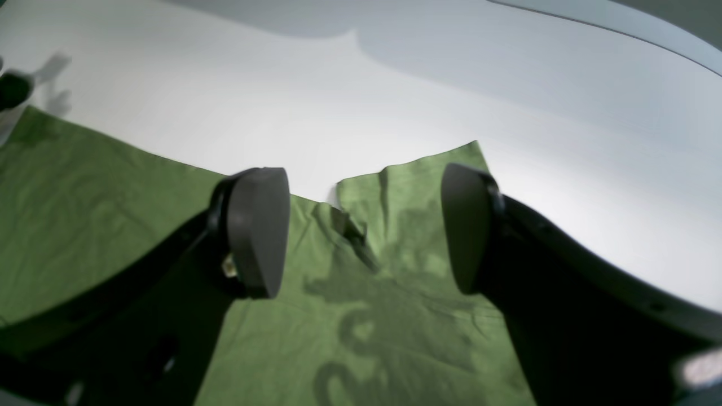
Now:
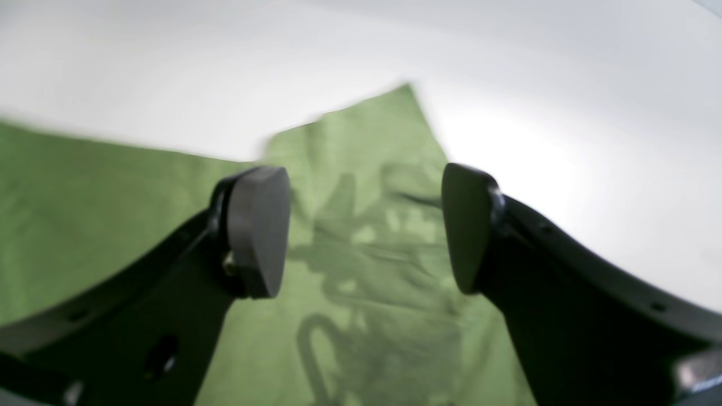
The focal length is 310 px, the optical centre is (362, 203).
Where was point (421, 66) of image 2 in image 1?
[485, 132]
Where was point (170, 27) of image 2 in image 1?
[269, 81]
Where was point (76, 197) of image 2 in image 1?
[171, 216]
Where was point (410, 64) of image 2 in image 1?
[474, 129]
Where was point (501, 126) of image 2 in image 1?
[560, 195]
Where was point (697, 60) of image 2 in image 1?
out of view
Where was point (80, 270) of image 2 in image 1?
hidden
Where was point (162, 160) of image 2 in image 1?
hidden
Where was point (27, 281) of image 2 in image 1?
hidden
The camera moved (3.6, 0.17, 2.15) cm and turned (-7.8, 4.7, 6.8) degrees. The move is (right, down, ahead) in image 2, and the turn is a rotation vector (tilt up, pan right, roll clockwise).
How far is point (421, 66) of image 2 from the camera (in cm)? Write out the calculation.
In image 1: (485, 132)
Lens distortion: small
Corrected for the turn = (485, 132) rotated by (7.8, -4.7, -6.8) degrees = (449, 76)
Disparity in x = 449 - 421 = 28 px
Pixels from centre = 449 - 362 = 87 px
Depth = (focal length · move right - pixels from centre · move ahead) / disparity = (310 · 3.6 - 87 · 2.15) / 28 = (1116 - 187.05) / 28 = 928.95 / 28 = 33.2 cm
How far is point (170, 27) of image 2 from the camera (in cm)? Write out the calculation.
In image 1: (269, 81)
Lens distortion: small
Corrected for the turn = (269, 81) rotated by (7.8, -4.7, -6.8) degrees = (215, 39)
Disparity in x = 215 - 170 = 45 px
Pixels from centre = 215 - 362 = -147 px
Depth = (focal length · move right - pixels from centre · move ahead) / disparity = (310 · 3.6 - (-147) · 2.15) / 45 = (1116 - (-316.05)) / 45 = 1432.05 / 45 = 31.8 cm
